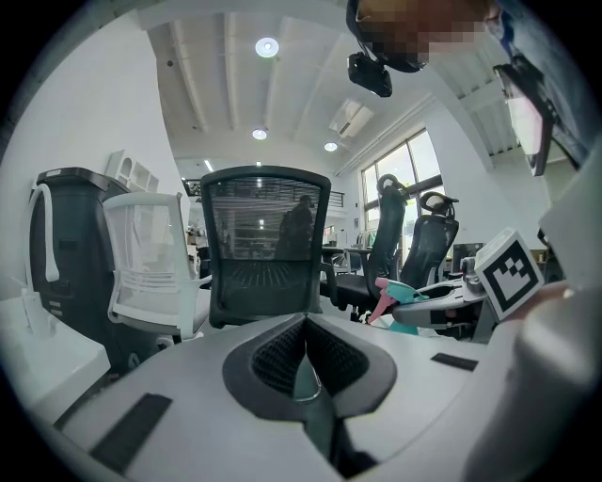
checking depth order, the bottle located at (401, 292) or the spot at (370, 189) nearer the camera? the bottle located at (401, 292)
